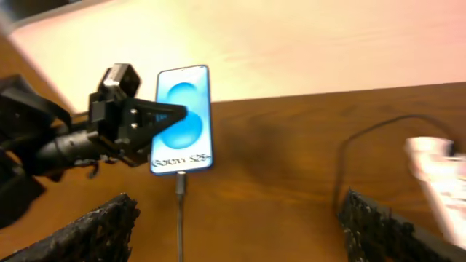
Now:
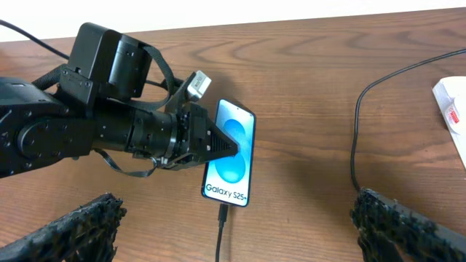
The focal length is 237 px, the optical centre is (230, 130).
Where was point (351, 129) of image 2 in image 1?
[338, 178]
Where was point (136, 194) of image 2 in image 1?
[167, 223]
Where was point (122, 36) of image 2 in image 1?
moved
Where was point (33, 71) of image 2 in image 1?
hidden
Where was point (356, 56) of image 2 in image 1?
[346, 122]
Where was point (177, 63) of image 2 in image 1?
hidden
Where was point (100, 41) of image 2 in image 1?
moved
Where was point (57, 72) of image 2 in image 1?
moved
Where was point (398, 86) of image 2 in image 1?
[379, 146]
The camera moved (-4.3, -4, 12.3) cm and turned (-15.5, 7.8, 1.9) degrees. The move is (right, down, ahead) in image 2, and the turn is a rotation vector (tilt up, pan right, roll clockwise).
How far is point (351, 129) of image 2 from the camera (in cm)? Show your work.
Match in image 1: (338, 178)
Lens distortion: small
Without the rotation = (338, 178) rotated by (15.5, -7.8, -1.9) degrees = (300, 110)
Shift in x = 300 − 351 = -51 px
Pixels from centre = 300 − 230 = 70 px
Depth = (focal length × move right − pixels from centre × move ahead) ÷ shift = (237 × (-4.3) − 70 × 12.3) ÷ (-51) = (-1019.1 − 861) ÷ (-51) = -1880.1 ÷ (-51) = 36.9 cm
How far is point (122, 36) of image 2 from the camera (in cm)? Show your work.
Match in image 1: it moved, so can't triangulate
Estimated depth ≈ 22.6 cm
